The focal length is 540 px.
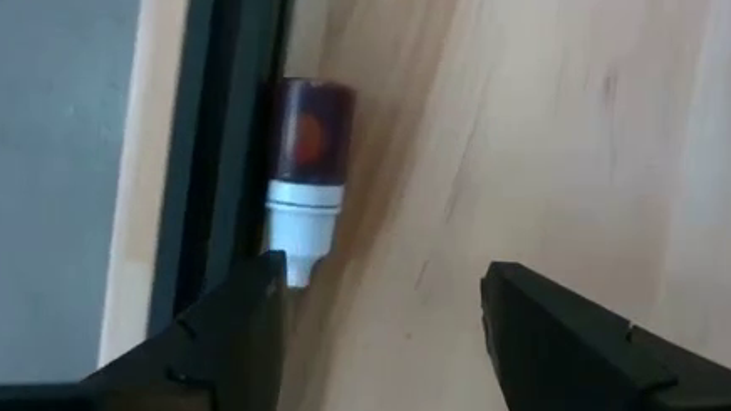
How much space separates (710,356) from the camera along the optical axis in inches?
5.11

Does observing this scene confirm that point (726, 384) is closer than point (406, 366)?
Yes

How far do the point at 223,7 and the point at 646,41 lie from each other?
97 mm

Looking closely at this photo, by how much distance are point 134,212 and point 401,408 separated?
0.086 metres

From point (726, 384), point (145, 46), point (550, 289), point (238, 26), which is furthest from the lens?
point (145, 46)

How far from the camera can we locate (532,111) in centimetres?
13.0

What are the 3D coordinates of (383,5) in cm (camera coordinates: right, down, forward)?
(0.4, -4.9, 13.2)

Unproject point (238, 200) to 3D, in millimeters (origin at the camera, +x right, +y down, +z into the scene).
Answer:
(-29, -1, 123)

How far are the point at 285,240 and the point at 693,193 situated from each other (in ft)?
0.309

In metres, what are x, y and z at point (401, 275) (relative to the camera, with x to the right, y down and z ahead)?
(0.009, 0.017, 0.137)

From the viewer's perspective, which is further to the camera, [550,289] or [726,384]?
[550,289]

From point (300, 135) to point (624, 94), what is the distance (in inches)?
2.97

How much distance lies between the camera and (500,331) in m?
0.097

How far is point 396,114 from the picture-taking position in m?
0.134

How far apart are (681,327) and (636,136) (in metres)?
0.046

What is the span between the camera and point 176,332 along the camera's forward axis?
6.9cm

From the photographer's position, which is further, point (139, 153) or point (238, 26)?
point (139, 153)

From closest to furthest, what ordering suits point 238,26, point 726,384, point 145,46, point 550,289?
point 726,384 < point 550,289 < point 238,26 < point 145,46

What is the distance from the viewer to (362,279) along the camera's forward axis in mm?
138

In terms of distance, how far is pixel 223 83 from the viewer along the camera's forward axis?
122mm

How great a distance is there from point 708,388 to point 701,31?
0.095m

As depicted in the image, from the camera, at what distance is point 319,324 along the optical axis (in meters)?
0.140

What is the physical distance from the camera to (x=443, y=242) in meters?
0.135
